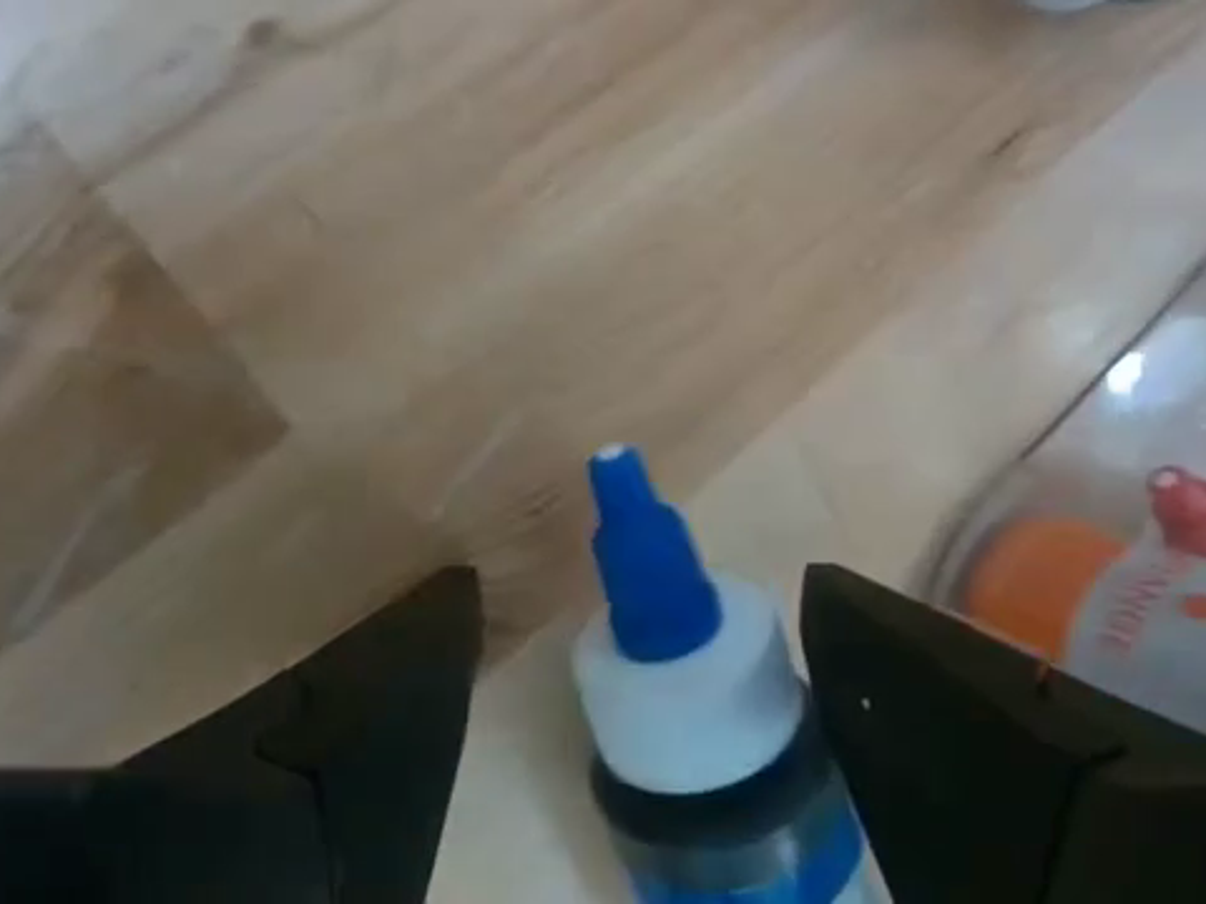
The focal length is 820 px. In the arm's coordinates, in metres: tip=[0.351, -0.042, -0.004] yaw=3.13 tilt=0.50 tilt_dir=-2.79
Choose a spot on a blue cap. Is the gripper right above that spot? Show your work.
Blue cap: at (664, 616)
Spot straight below the gripper: (648, 601)
Gap right in the image ≈ -0.005 m
Gap up in the image ≈ 0.002 m
Image right, in the arm's axes = (cos(yaw), sin(yaw)) = (cos(3.13), sin(3.13)) = (-1.000, 0.012)
Image up, in the arm's axes = (-sin(yaw), cos(yaw)) = (-0.012, -1.000)
Move = gap right × image right + gap up × image up = -0.005 × (-1.000, 0.012) + 0.002 × (-0.012, -1.000) = (0.005, -0.002) m
Target = tip + move = (0.351, -0.042) + (0.005, -0.002) = (0.356, -0.044) m
Length of the move = √(0.005² + (-0.002)²) = 0.005 m
Lined up (within 0.02 m)? 0.005 < 0.02, so yes
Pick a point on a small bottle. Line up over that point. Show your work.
Small bottle: at (714, 779)
Spot straight below the gripper: (648, 601)
Gap right in the image ≈ -0.001 m
Gap up in the image ≈ -0.017 m
Image right, in the arm's axes = (cos(yaw), sin(yaw)) = (cos(3.13), sin(3.13)) = (-1.000, 0.012)
Image up, in the arm's axes = (-sin(yaw), cos(yaw)) = (-0.012, -1.000)
Move = gap right × image right + gap up × image up = -0.001 × (-1.000, 0.012) + (-0.017) × (-0.012, -1.000) = (0.001, 0.017) m
Target = tip + move = (0.351, -0.042) + (0.001, 0.017) = (0.352, -0.025) m
Length of the move = √(0.001² + 0.017²) = 0.017 m
Lined up before moving (within 0.02 m)? 0.017 < 0.02, so yes
